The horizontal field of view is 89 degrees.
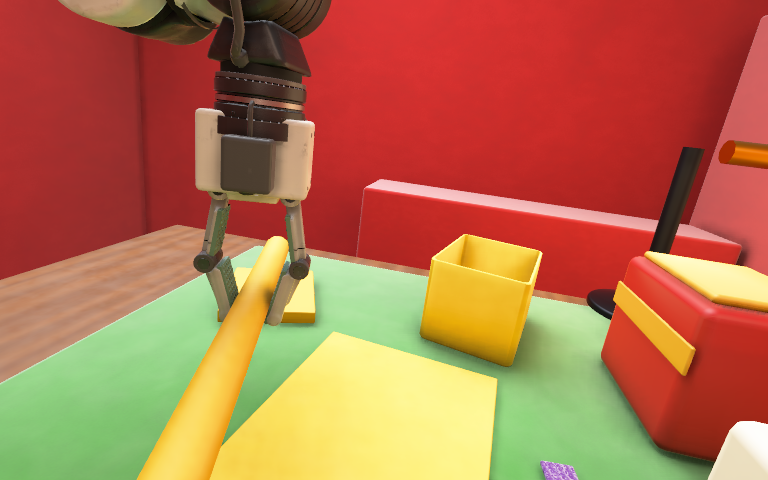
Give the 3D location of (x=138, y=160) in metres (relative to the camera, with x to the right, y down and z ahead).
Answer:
(-1.396, -0.452, 2.238)

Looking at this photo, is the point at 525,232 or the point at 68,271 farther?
the point at 525,232

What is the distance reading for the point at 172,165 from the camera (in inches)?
88.40

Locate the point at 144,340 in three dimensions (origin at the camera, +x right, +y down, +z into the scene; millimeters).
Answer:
(-287, 120, 471)

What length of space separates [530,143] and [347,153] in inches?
35.39

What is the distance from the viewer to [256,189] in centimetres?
25.9

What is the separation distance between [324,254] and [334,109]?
1288 millimetres

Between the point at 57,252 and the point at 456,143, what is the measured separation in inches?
77.56

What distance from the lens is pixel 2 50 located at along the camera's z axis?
1507mm

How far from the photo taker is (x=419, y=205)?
4.619 feet

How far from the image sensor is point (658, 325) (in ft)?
1.383

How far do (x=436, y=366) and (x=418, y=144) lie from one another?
5.270ft

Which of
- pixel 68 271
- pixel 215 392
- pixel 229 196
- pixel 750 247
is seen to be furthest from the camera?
pixel 750 247

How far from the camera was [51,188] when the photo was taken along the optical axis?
178.0cm

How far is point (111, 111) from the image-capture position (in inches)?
79.31

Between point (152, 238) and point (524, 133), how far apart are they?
161.0 cm

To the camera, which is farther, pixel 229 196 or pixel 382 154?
pixel 382 154

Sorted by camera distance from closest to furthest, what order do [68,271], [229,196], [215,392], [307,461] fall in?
[215,392], [229,196], [307,461], [68,271]

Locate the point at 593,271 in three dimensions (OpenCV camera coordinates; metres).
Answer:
(0.719, 0.108, 1.352)

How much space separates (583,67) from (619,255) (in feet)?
3.021

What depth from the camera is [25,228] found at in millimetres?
1699

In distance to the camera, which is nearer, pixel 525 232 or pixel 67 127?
pixel 525 232

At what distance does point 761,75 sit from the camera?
132.9 centimetres
